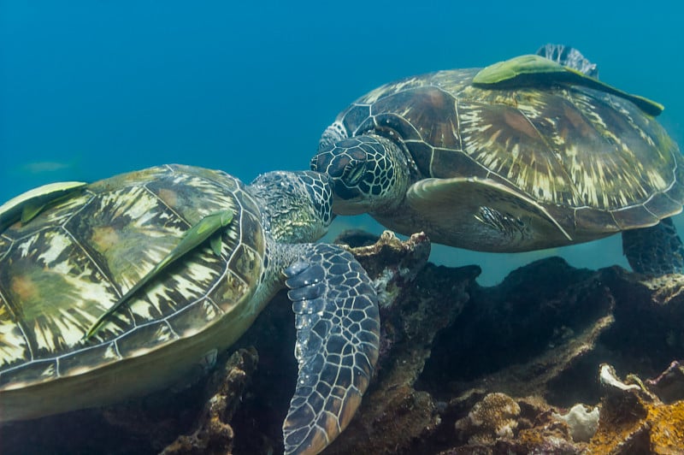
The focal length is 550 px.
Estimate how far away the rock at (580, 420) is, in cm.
91.2
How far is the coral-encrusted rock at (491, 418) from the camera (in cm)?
93.0
